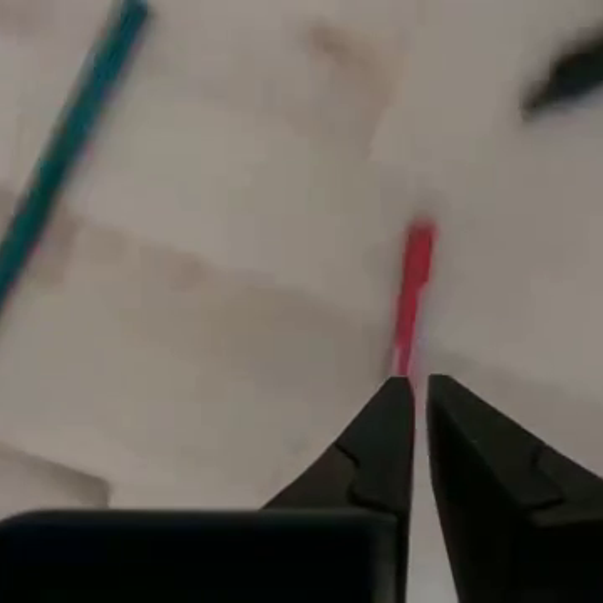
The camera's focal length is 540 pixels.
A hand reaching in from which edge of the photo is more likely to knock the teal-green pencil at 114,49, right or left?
left
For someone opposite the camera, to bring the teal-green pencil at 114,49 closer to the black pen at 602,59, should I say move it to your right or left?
left
